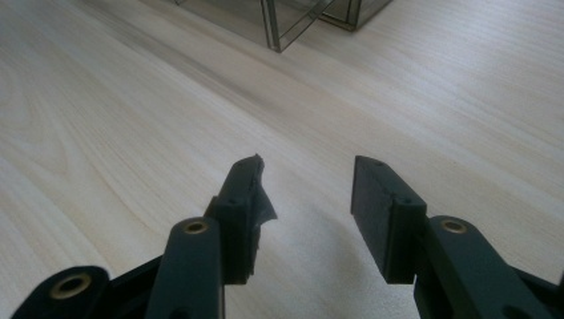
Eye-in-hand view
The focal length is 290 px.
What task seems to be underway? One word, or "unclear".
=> Unclear
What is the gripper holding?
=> The gripper isn't holding anything; its jaws are open and empty.
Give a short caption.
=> Open black gripper above a pale wood-grain surface
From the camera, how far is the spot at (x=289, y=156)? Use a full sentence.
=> The photo places the spot at (x=289, y=156) at a depth of 14.9 centimeters.
